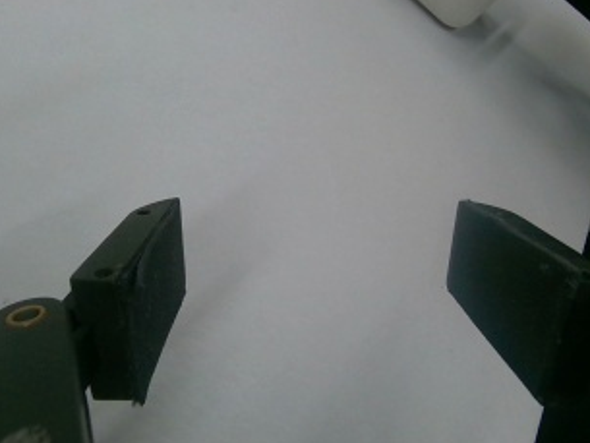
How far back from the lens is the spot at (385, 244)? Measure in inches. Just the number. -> 8.0
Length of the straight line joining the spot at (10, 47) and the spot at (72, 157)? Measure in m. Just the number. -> 0.057
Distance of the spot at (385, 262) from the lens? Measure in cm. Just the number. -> 19.7
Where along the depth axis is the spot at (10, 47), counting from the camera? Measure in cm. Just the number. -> 16.4
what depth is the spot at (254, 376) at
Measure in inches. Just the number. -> 5.8
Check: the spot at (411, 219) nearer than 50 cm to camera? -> Yes.
